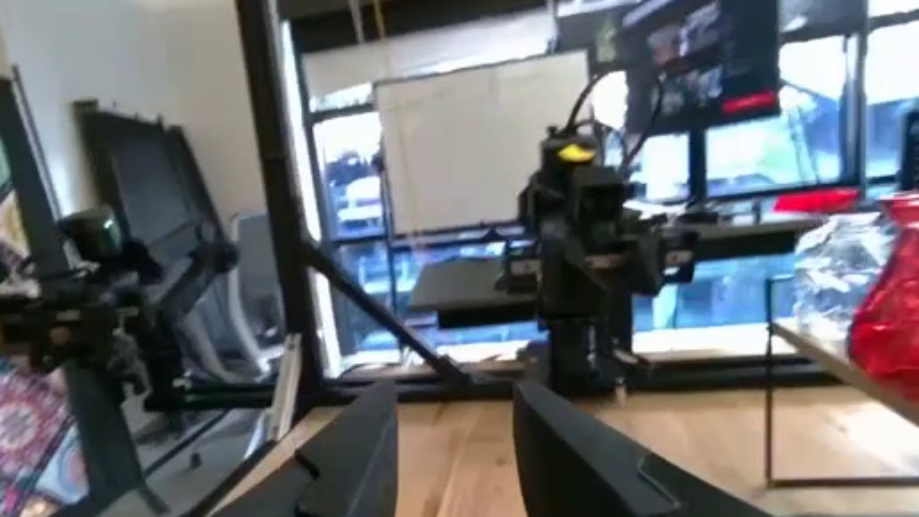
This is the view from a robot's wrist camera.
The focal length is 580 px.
Would you say the vase seen at column 907, row 325 is less than 600 millimetres from the gripper's fingertips?
=> Yes
